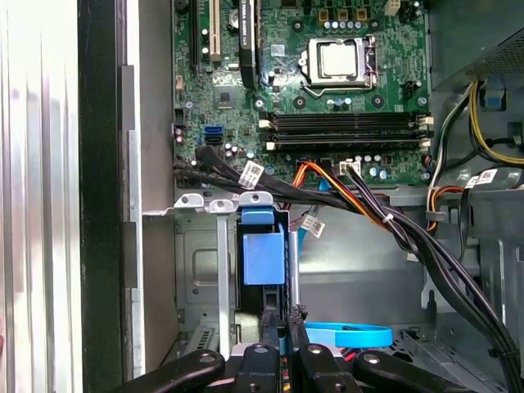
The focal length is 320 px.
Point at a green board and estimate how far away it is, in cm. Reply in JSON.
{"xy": [401, 42], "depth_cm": 31.2}
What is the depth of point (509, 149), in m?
0.319
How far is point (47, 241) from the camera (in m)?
0.321
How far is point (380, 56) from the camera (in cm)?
31.1
